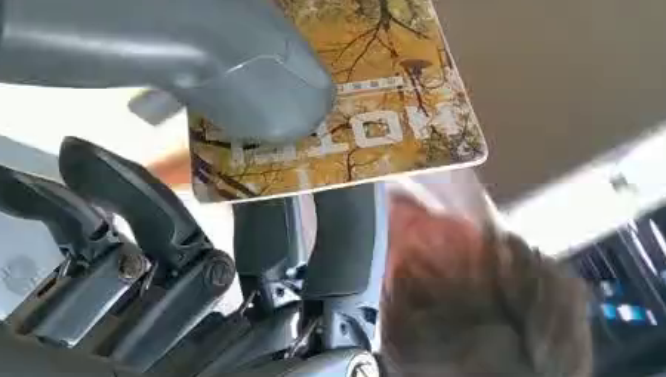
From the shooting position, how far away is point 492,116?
1.286 feet

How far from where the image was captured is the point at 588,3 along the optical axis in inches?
15.81

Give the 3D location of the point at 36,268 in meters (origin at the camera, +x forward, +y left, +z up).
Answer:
(1.474, 0.696, -0.188)

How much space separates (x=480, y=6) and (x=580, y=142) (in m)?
0.119

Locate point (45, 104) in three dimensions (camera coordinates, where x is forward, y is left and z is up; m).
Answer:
(0.484, 0.217, 0.063)

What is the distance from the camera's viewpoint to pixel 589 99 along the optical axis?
37.5cm

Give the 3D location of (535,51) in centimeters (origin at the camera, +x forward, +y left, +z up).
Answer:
(40.0, -12.3, 8.4)

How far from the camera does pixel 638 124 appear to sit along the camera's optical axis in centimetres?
35.9

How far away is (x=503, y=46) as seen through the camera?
0.408m

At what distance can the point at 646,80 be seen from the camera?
0.369 metres

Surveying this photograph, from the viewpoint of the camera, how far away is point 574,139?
14.50 inches

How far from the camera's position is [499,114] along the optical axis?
15.37 inches

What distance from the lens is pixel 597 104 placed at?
373mm
